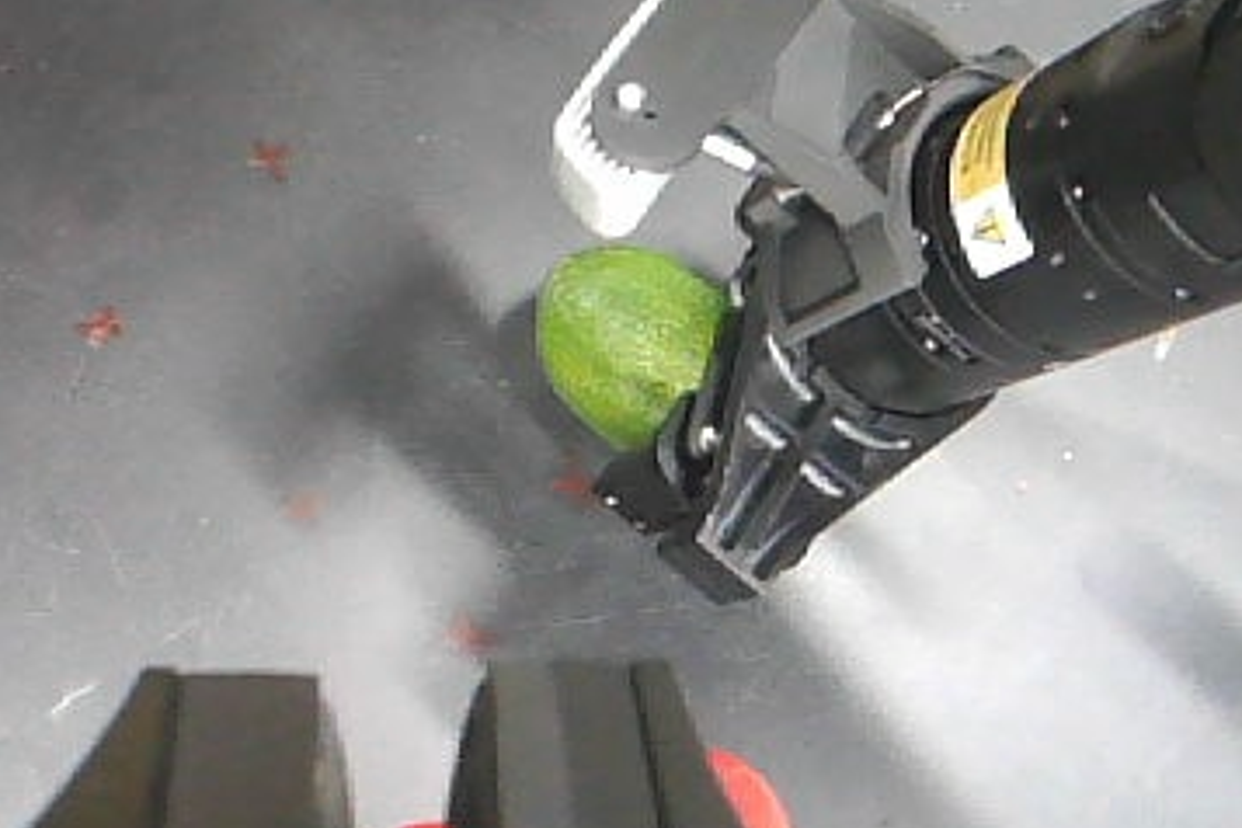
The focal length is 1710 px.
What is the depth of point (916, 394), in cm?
37.5
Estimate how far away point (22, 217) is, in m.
0.51
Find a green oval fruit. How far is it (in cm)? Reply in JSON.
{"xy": [631, 318], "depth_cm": 46.6}
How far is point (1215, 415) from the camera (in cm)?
52.4
